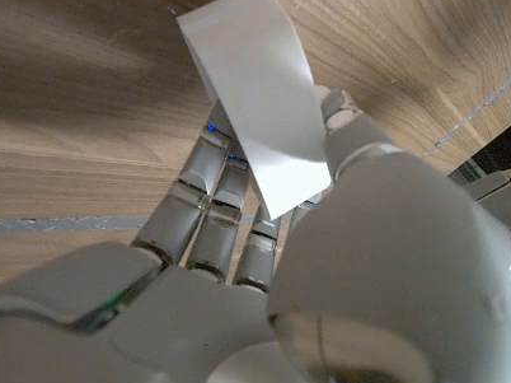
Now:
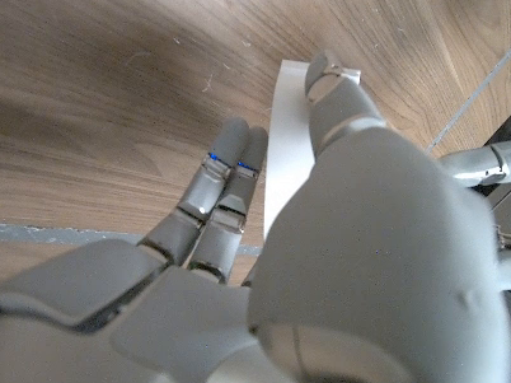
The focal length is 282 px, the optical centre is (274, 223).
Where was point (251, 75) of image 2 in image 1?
hidden
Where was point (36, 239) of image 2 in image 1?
[32, 229]
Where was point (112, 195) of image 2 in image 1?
[108, 184]
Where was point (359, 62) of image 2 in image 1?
[412, 19]
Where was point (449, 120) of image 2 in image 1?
[509, 77]
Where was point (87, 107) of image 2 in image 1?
[65, 100]
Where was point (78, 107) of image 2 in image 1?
[54, 101]
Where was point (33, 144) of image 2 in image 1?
[8, 144]
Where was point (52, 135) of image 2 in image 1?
[29, 133]
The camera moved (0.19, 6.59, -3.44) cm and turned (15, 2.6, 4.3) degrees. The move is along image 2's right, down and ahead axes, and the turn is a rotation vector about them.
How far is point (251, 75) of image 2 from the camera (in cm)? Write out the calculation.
Match in image 1: hidden, so can't triangulate
Estimated depth ≈ 26.1 cm
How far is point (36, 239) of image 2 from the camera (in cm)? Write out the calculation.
Match in image 1: (32, 229)
Lens distortion: small
Corrected for the turn = (32, 229) rotated by (-15, -2.6, -4.3) degrees = (0, 328)
Shift in y = 328 − 239 = 89 px
Pixels from centre = 328 − 223 = 105 px
Depth = (focal length × move down − pixels from centre × move ahead) ÷ shift = (282 × 6.59 − 105 × (-3.44)) ÷ 89 = (1858.38 − (-361.2)) ÷ 89 = 2219.58 ÷ 89 = 24.9 cm
